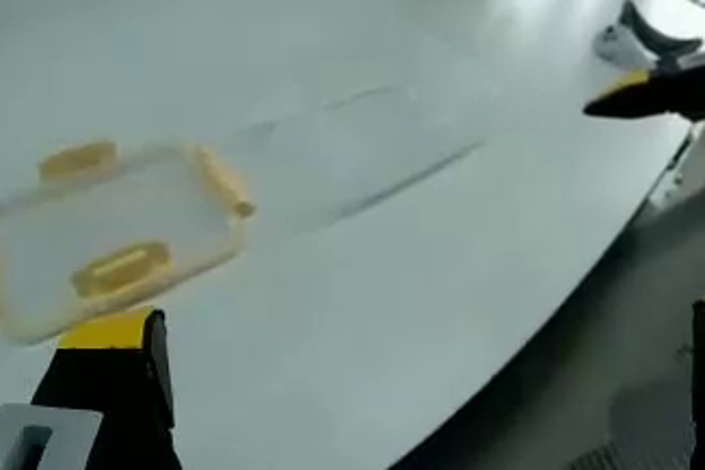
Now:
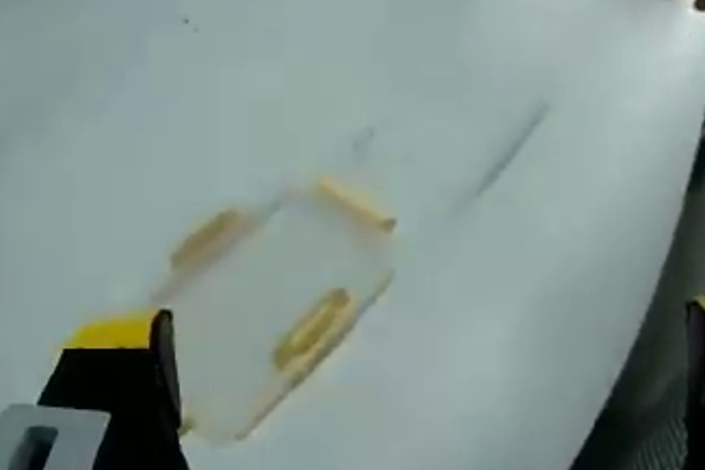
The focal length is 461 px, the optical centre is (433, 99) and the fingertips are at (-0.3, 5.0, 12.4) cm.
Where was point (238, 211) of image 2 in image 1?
[117, 149]
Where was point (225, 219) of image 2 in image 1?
[103, 151]
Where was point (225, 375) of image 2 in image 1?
[38, 286]
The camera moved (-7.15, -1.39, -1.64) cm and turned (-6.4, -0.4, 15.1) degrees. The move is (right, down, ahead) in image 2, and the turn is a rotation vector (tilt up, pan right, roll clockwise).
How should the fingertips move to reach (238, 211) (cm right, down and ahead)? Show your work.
Same point in image 1: (117, 149)
Lens distortion: too large to triangulate
Depth ≈ 27.8 cm
Right of the camera ≈ -12.8 cm
Down from the camera ≈ 7.4 cm
Offset = (right, down, depth) - fingertips = (-12.8, 7.4, 27.8) - (-0.3, 5.0, 12.4) = (-12.5, 2.4, 15.4) cm
If I closed now, would that point be between the fingertips? no
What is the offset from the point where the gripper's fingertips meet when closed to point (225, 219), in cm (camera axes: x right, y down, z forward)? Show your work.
Same point in image 1: (103, 151)
Lens distortion: too large to triangulate
Depth ≈ 26.8 cm
Right of the camera ≈ -13.3 cm
Down from the camera ≈ 7.8 cm
Offset = (right, down, depth) - fingertips = (-13.3, 7.8, 26.8) - (-0.3, 5.0, 12.4) = (-13.0, 2.8, 14.4) cm
If I closed now, would that point be between the fingertips? no
